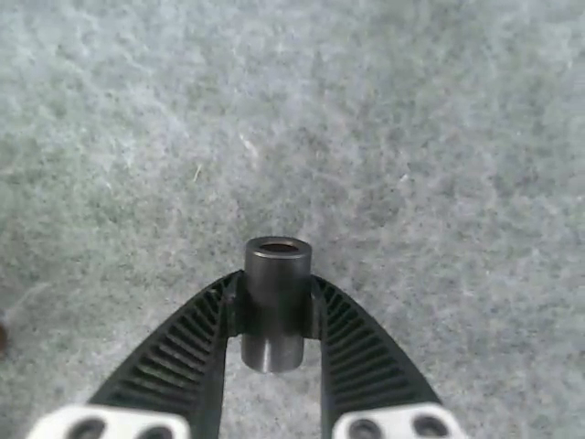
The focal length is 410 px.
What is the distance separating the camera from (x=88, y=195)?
135 millimetres

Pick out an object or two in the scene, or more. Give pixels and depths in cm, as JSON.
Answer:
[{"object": "sleeve", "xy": [274, 311], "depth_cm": 11.3}]

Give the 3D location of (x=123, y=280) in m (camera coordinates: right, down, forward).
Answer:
(-0.060, 0.020, 0.139)

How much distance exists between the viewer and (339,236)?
13.4 centimetres

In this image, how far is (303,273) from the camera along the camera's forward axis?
11.5 centimetres

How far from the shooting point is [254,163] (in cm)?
13.2

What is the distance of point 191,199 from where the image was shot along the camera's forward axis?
134 mm

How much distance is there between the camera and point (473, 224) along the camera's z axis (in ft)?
0.435

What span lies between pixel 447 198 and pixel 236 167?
2.69 inches

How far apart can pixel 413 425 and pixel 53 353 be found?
0.423 ft

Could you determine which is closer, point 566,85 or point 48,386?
point 566,85

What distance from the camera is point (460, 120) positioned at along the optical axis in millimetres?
128

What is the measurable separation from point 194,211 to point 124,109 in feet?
0.126

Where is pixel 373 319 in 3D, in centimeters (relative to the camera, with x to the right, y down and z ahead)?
(1.8, 2.5, 10.4)

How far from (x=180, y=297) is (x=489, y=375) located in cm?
10.8

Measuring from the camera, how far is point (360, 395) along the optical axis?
0.270 ft
